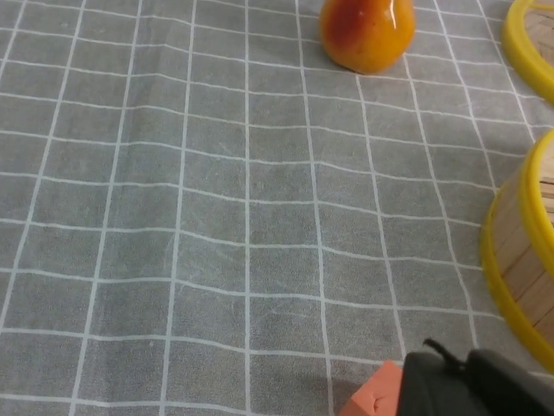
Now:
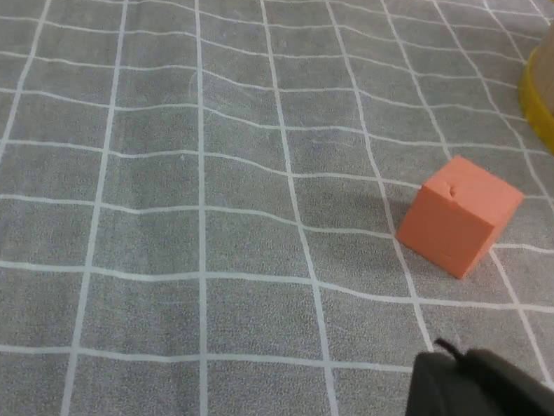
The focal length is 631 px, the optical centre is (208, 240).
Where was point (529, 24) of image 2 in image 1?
[510, 137]
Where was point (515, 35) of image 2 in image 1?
[492, 154]
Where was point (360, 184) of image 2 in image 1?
[309, 363]
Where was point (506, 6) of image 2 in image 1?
[491, 112]
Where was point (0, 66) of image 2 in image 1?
[0, 238]
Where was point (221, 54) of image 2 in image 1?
[201, 204]
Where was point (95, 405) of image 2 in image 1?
out of view
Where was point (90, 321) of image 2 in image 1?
out of view
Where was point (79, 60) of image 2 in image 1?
[69, 224]
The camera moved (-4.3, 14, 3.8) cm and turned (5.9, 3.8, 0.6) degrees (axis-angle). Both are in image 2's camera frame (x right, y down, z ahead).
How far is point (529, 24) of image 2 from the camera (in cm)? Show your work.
Same point in image 1: (510, 137)
Lens distortion: small
Without the rotation = (510, 137) rotated by (-5.9, -3.8, -0.6) degrees = (456, 202)
Shift in y = 202 - 24 = 178 px
Pixels from centre = 202 - 240 = -38 px
Depth = (focal length * move down - pixels from centre * move ahead) / shift = (631 * 14 - (-38) * 3.8) / 178 = (8834 - (-144.4)) / 178 = 8978.4 / 178 = 50.4 cm
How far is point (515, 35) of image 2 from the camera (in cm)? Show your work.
Same point in image 1: (492, 154)
Lens distortion: small
Without the rotation = (492, 154) rotated by (-5.9, -3.8, -0.6) degrees = (440, 218)
Shift in y = 218 - 35 = 183 px
Pixels from centre = 218 - 240 = -22 px
Depth = (focal length * move down - pixels from centre * move ahead) / shift = (631 * 14 - (-22) * 3.8) / 183 = (8834 - (-83.6)) / 183 = 8917.6 / 183 = 48.7 cm
